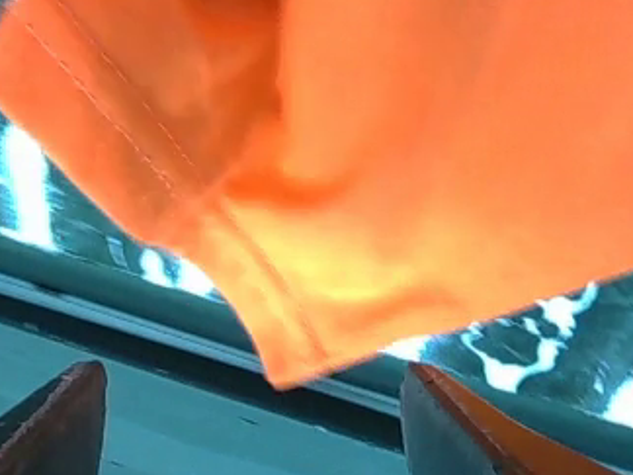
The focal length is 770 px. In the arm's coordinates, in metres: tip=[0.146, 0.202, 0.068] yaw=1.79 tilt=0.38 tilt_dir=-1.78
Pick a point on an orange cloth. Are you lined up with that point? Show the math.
Orange cloth: pixel (428, 67)
Spot straight below the gripper: (320, 235)
Offset right in the picture ≈ 0.019 m
Offset up in the picture ≈ 0.044 m
Picture right, in the arm's axes = (cos(yaw), sin(yaw)) = (cos(1.79), sin(1.79)) = (-0.217, 0.976)
Picture up, in the arm's axes = (-sin(yaw), cos(yaw)) = (-0.976, -0.217)
Move = offset right × picture right + offset up × picture up = 0.019 × (-0.217, 0.976) + 0.044 × (-0.976, -0.217) = (-0.047, 0.009) m
Goal = tip + move = (0.146, 0.202) + (-0.047, 0.009) = (0.099, 0.211) m
Length of the move = √((-0.047)² + 0.009²) = 0.048 m
Lined up (within 0.02 m)? 0.048 ≥ 0.02, so no
